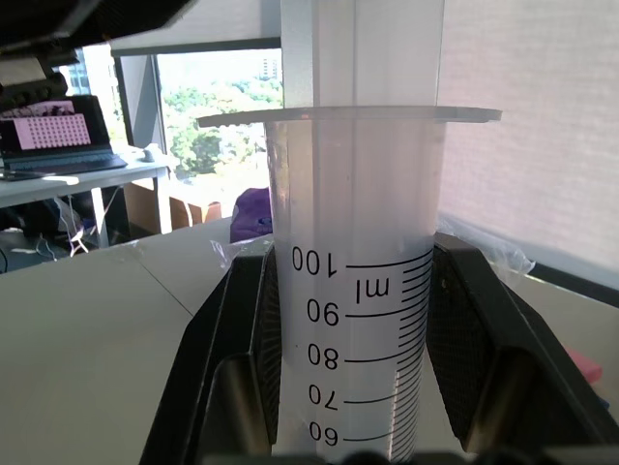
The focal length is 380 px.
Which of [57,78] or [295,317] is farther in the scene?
[57,78]

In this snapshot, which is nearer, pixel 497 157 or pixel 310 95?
pixel 310 95

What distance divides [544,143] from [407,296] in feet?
2.29

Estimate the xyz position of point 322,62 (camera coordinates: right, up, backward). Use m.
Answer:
(0.003, 0.030, -0.067)

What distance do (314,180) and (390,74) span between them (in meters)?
0.02

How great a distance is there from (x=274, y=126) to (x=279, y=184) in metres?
0.01

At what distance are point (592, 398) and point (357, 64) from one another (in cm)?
6.4

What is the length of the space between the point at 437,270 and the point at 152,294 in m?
0.46

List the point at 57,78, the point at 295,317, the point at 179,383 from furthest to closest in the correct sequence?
1. the point at 57,78
2. the point at 295,317
3. the point at 179,383

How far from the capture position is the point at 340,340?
0.253 ft

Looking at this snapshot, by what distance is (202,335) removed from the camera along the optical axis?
0.209 ft

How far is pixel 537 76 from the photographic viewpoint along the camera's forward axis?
61.8 cm

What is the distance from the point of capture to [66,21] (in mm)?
93

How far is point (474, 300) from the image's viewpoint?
6.6 cm

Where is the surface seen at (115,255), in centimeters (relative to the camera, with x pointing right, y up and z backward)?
(-28.5, -3.5, -56.9)

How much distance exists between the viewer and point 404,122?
0.07 metres

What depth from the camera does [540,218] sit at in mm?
672

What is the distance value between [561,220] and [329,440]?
2.325ft

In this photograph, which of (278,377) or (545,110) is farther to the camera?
(545,110)

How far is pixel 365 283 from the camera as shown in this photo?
7.2 cm

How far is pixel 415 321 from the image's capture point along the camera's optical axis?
0.261ft

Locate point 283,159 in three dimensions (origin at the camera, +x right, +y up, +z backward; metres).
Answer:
(-0.004, 0.014, -0.073)

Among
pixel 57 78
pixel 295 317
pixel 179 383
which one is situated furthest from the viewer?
pixel 57 78
